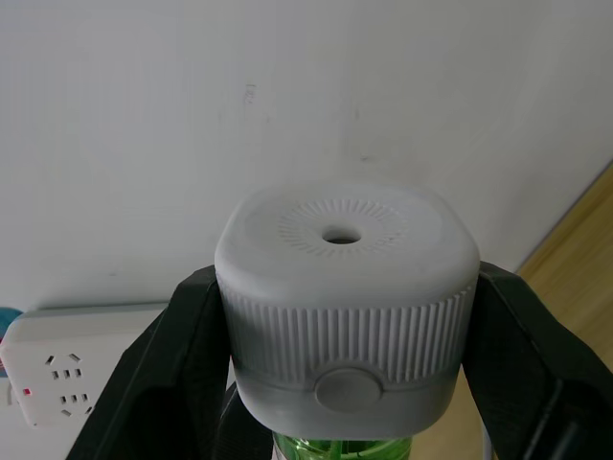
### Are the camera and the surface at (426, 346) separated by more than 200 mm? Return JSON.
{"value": false}

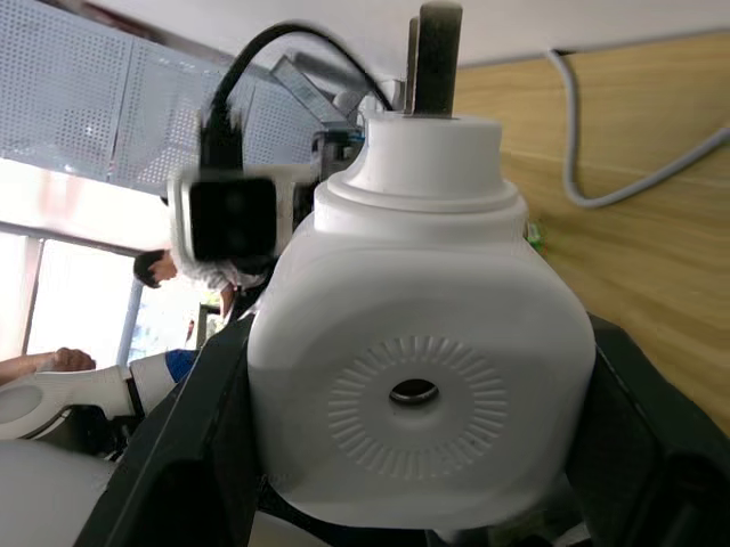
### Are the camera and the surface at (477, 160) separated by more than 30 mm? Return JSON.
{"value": true}

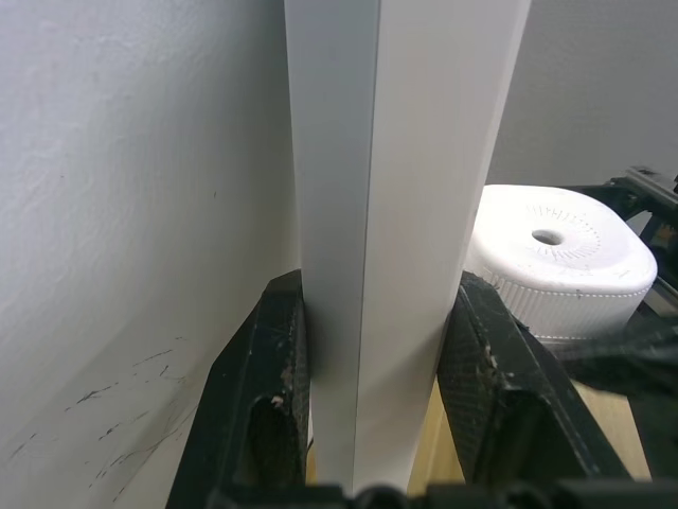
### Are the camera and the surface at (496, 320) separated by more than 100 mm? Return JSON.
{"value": false}

